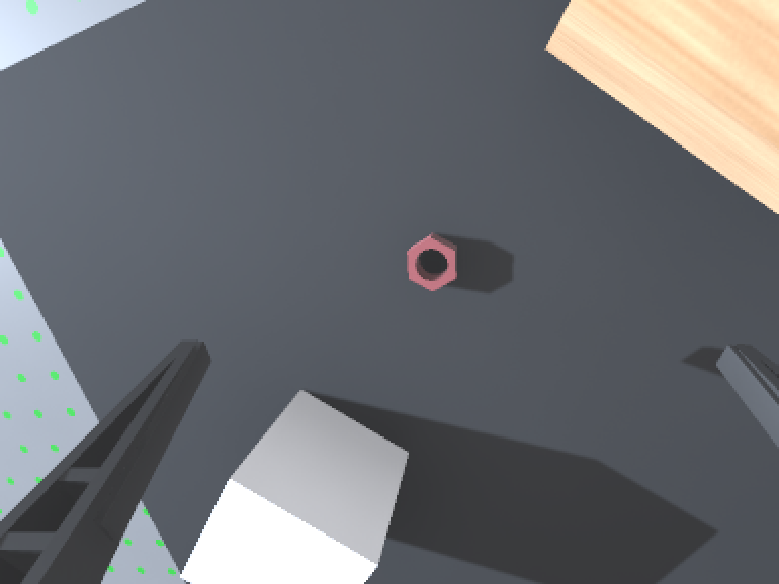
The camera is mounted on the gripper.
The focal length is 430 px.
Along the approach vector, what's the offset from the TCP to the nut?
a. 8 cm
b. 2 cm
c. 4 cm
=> c. 4 cm
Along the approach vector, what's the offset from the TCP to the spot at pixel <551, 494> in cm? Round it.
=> 1 cm.
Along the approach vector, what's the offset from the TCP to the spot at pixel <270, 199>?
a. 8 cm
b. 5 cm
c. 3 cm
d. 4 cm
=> b. 5 cm
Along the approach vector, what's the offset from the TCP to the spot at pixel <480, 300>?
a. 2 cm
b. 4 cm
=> b. 4 cm
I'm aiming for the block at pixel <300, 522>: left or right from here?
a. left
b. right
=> a. left
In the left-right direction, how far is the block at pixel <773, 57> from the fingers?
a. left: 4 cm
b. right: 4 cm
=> b. right: 4 cm
